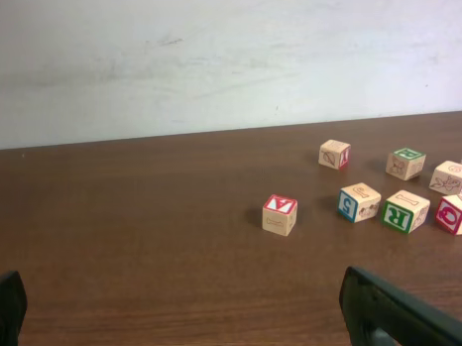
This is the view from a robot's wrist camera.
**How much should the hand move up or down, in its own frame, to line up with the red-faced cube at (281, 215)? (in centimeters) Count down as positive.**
12.1

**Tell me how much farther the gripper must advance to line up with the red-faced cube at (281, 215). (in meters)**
0.219

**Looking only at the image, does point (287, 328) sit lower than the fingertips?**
yes

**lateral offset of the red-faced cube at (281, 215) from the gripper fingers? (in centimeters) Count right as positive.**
10.3

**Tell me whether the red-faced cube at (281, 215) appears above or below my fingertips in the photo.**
above

